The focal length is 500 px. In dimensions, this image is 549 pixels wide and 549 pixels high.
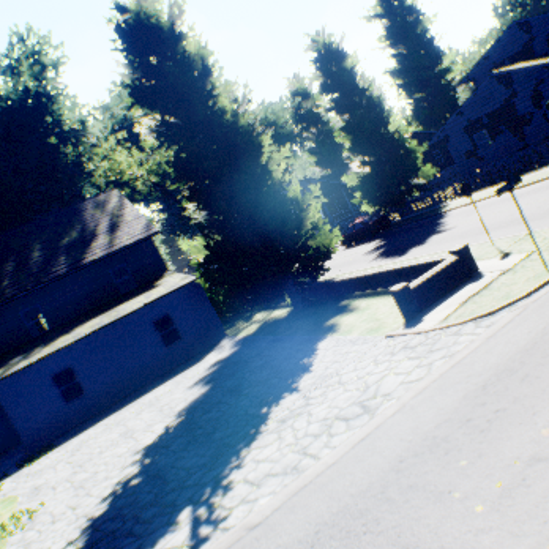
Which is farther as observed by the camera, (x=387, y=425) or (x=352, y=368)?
(x=352, y=368)

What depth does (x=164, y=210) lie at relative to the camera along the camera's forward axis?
70446mm

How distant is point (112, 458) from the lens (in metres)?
15.5

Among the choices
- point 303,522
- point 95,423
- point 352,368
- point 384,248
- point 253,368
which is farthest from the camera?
point 384,248

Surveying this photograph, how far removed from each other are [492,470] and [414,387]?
10.9ft

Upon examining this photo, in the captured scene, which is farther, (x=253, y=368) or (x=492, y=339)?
(x=253, y=368)

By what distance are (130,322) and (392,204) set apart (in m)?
22.5

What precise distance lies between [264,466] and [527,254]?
9189 mm

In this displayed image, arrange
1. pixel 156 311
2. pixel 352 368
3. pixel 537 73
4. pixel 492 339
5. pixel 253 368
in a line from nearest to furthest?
pixel 492 339
pixel 352 368
pixel 253 368
pixel 156 311
pixel 537 73

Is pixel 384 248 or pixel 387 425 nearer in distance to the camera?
pixel 387 425

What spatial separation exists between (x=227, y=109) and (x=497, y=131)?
22.1m

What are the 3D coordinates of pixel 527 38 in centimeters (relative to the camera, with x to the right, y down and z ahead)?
(2066, -1923, 3915)

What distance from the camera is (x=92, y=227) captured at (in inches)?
1265

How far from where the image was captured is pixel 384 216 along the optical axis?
36.4 meters

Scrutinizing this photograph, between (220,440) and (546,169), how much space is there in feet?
77.2

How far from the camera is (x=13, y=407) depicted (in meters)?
23.2

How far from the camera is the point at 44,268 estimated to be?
2943cm

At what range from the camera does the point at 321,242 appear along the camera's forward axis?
22.4 m

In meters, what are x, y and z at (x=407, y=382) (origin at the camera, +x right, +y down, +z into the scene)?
(2.63, 2.10, 9.77)

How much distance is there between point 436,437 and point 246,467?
13.0 feet

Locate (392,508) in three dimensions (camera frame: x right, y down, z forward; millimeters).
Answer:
(1524, 2996, 6468)

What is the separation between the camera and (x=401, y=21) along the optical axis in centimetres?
5814

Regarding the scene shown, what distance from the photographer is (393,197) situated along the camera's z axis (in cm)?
3798
